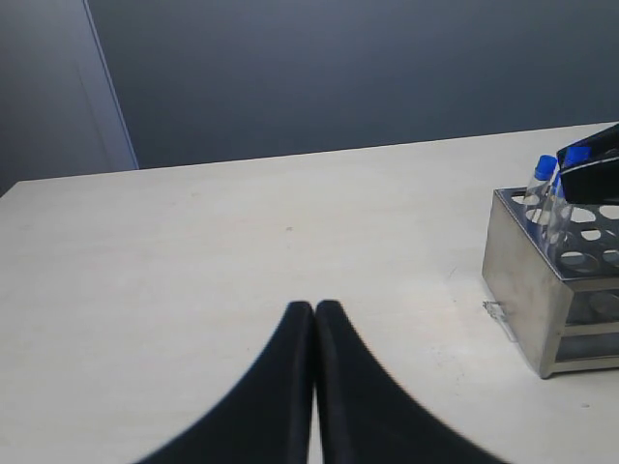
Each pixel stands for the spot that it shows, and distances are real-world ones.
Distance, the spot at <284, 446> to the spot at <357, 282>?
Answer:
Approx. 39.5 centimetres.
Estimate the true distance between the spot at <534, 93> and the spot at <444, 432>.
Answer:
Approx. 110.4 centimetres.
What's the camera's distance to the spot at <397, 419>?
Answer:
Approx. 6.8 centimetres.
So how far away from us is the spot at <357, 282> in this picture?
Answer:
Approx. 45.1 centimetres.
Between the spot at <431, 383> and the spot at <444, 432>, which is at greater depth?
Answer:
The spot at <431, 383>.
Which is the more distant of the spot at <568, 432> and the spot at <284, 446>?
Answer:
The spot at <568, 432>.
